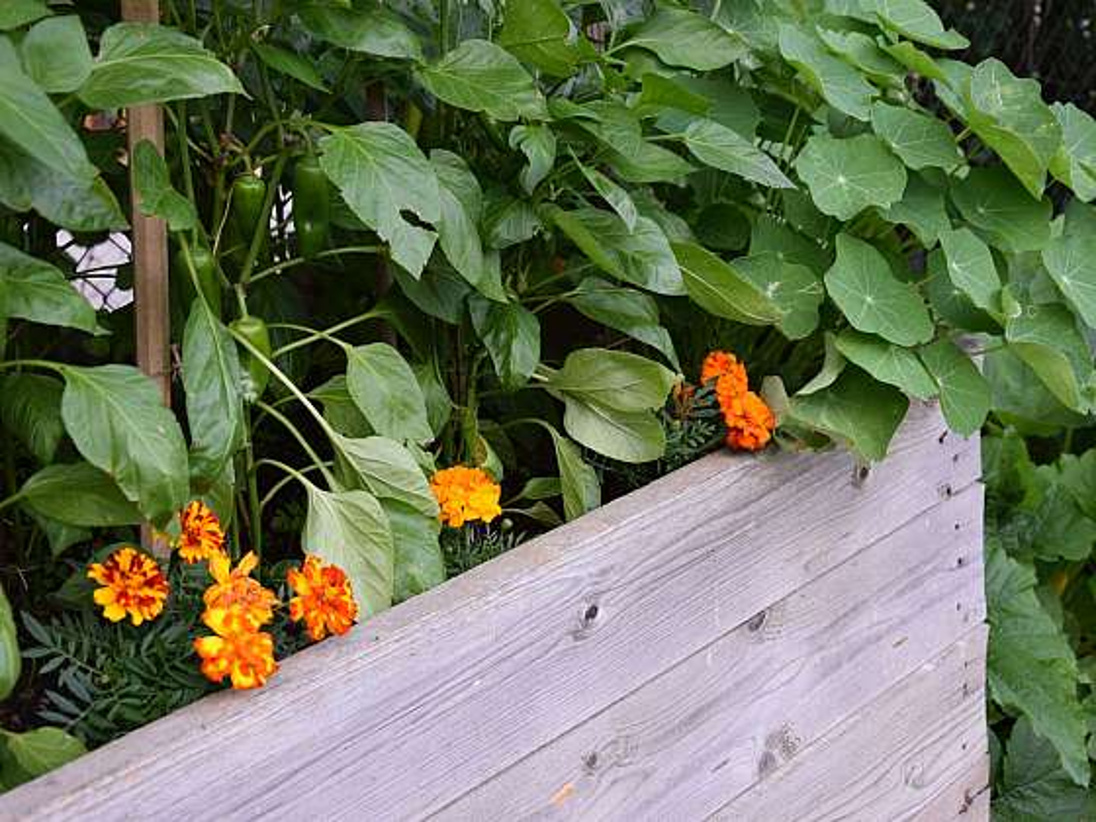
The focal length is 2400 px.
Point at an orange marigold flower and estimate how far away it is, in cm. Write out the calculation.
Position in the image: (321, 597)
Edges: (306, 556), (339, 633)
Size in the image = sqrt((339 - 306)^2 + (633 - 556)^2) = 84 px
Real size: about 4.9 cm
Depth = focal length * real size / size in the image = 2400 * 4.9 / 84 = 140.0 cm
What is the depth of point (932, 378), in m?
1.77
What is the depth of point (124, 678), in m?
1.41
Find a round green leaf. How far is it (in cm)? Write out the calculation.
Position in the image: (850, 175)
Edges: (795, 165), (905, 182)
Size in the image = sqrt((905 - 795)^2 + (182 - 165)^2) = 111 px
Real size: about 8.1 cm
Depth = focal length * real size / size in the image = 2400 * 8.1 / 111 = 175.1 cm
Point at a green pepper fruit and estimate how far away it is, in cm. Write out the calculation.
Position in the image: (312, 208)
Edges: (310, 155), (312, 255)
Size in the image = sqrt((312 - 310)^2 + (255 - 155)^2) = 100 px
Real size: about 6.4 cm
Depth = focal length * real size / size in the image = 2400 * 6.4 / 100 = 153.6 cm
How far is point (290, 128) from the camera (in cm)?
155.7
